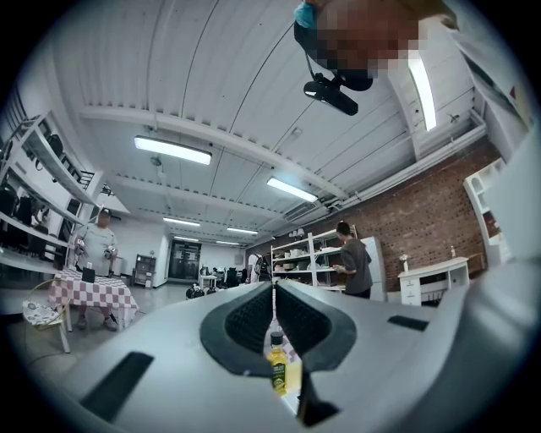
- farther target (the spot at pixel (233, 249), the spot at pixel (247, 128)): the spot at pixel (233, 249)
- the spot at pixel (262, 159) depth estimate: 1.94 meters
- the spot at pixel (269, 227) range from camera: 5.18 meters
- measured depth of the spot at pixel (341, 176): 2.58 meters
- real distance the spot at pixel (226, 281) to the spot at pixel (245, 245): 1.84 meters
